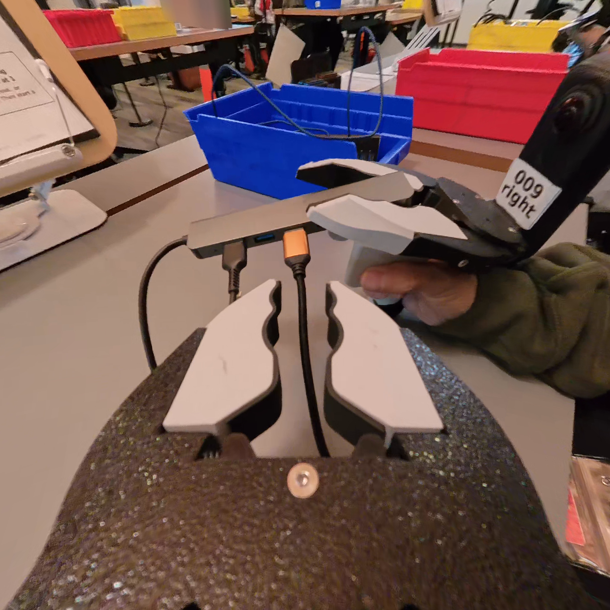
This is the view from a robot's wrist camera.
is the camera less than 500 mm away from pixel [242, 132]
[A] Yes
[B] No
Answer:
A
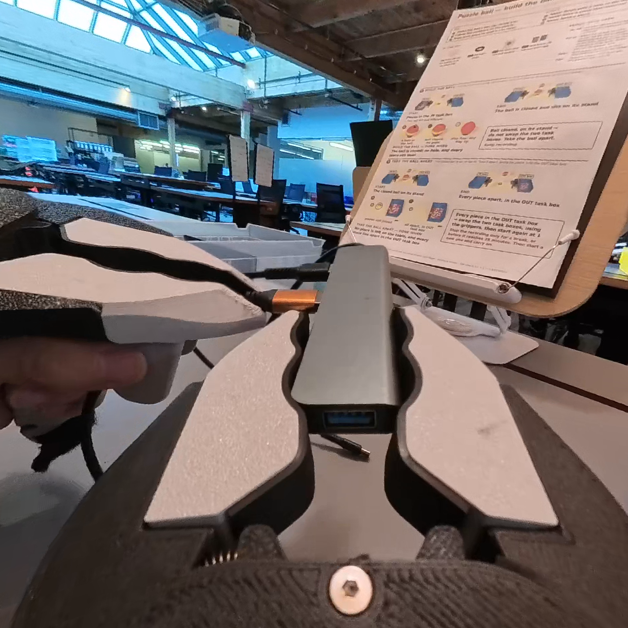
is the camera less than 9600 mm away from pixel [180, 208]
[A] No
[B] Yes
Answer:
B
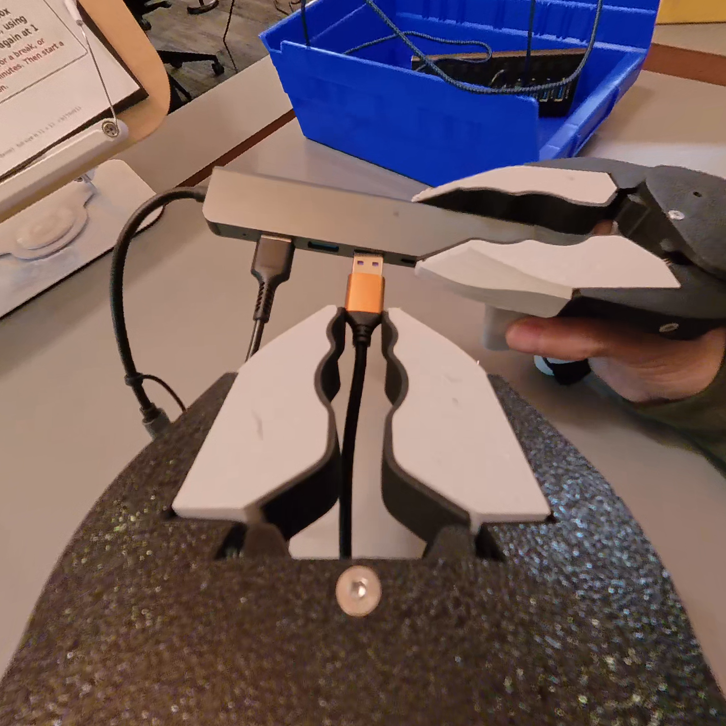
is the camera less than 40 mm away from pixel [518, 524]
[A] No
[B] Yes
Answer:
A
